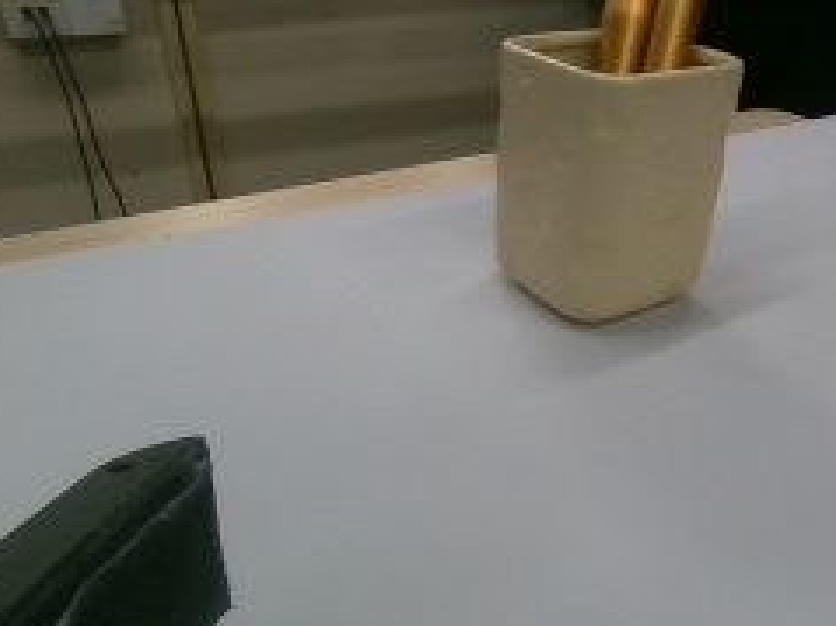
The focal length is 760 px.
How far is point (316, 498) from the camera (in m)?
0.25
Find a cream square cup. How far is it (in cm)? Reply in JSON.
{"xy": [610, 138], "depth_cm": 28.9}
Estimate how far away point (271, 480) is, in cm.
25.6
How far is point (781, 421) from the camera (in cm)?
29.3
